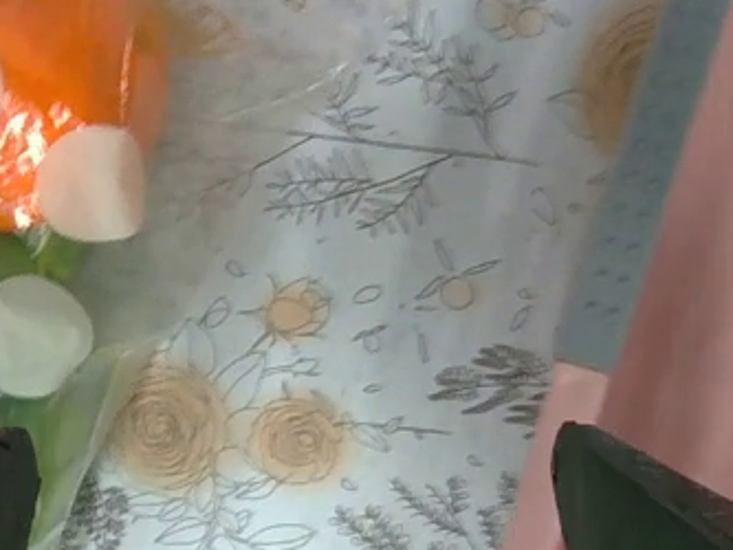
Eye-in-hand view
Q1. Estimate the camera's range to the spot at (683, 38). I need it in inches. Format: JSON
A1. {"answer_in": 7.1}

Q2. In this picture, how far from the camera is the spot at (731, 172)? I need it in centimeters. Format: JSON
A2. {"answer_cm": 26.1}

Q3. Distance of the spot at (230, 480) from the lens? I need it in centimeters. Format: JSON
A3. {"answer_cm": 28.5}

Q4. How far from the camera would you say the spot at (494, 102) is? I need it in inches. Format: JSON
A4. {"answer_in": 10.5}

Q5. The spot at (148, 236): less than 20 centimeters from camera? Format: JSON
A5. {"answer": false}

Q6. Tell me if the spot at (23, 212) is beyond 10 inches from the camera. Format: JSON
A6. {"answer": false}

